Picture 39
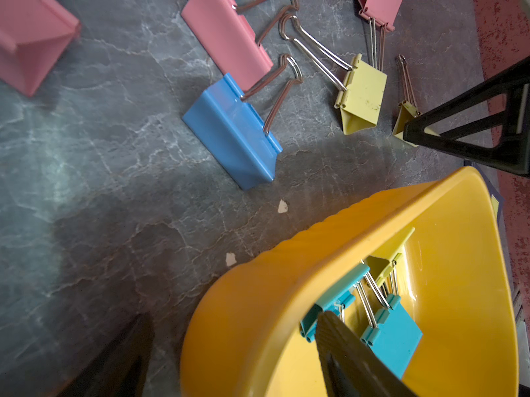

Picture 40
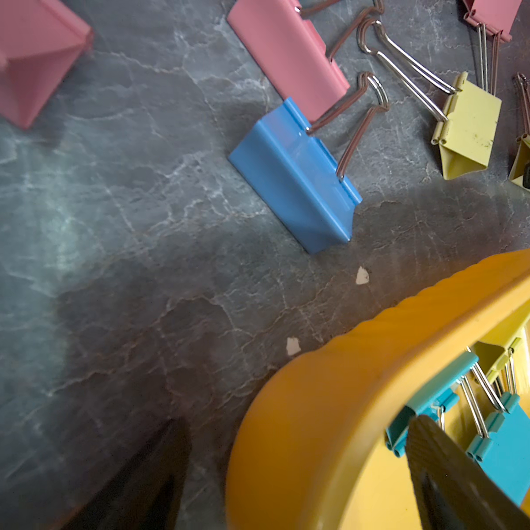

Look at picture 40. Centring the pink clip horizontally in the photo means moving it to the right.
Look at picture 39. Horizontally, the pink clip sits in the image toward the left.
